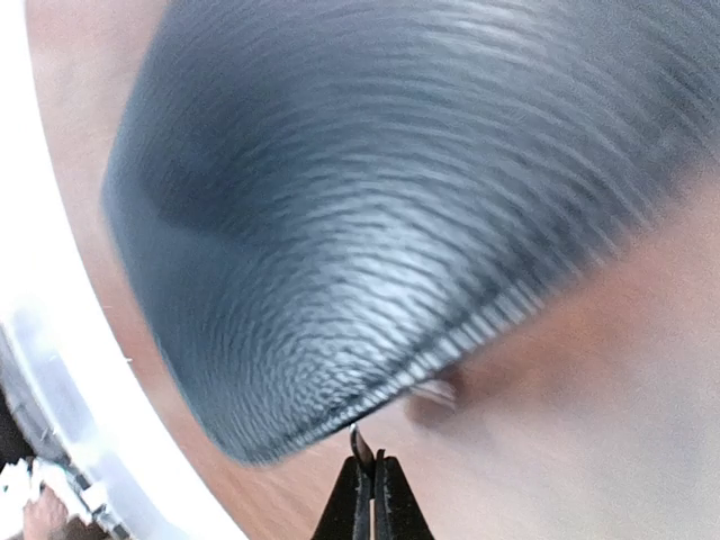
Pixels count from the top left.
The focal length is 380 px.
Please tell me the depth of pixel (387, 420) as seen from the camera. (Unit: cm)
11.0 cm
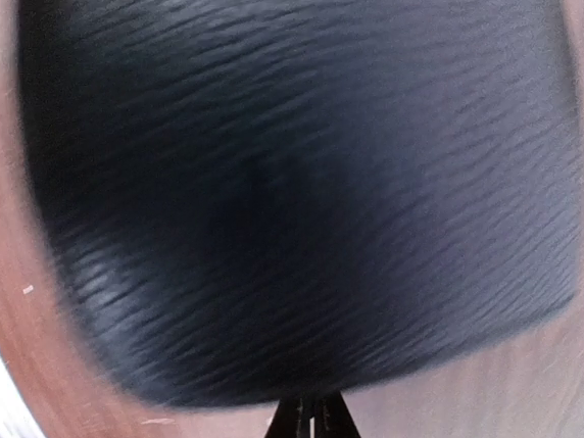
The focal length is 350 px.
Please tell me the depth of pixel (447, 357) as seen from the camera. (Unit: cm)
8.9 cm
